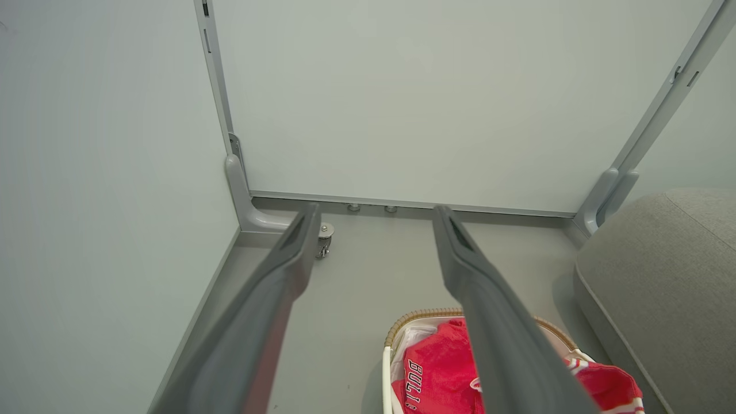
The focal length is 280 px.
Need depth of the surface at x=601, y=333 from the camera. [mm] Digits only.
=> 519
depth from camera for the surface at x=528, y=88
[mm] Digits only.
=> 597
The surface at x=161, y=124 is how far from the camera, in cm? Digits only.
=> 34.1
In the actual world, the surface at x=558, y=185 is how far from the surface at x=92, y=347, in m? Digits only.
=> 0.952
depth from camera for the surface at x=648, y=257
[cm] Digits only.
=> 43.6
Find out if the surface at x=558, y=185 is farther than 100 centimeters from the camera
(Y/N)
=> N
